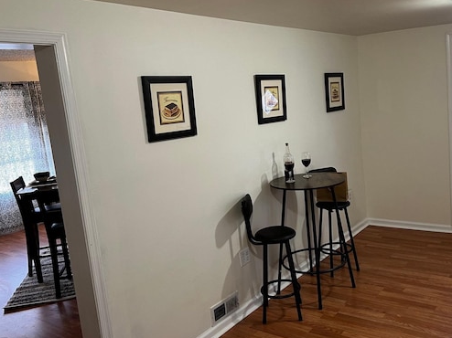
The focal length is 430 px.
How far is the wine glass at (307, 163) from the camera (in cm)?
364.1
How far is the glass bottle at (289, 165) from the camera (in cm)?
347.9
